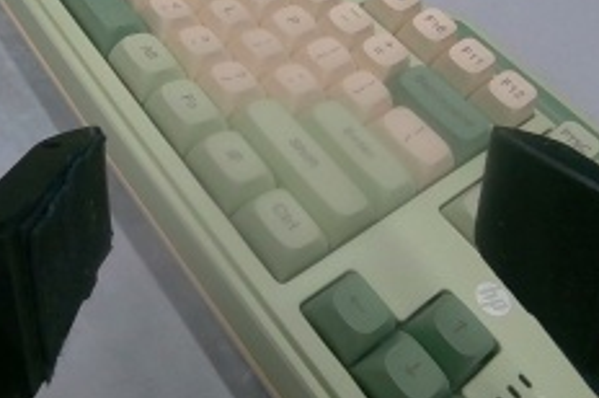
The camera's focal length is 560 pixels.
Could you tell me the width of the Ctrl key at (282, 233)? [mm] Roughly 22 millimetres.
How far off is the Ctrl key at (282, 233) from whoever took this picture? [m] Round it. Roughly 0.15 metres.
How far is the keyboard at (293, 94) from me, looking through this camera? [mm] Roughly 181 millimetres.
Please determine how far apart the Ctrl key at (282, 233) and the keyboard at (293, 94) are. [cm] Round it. Roughly 5 centimetres.
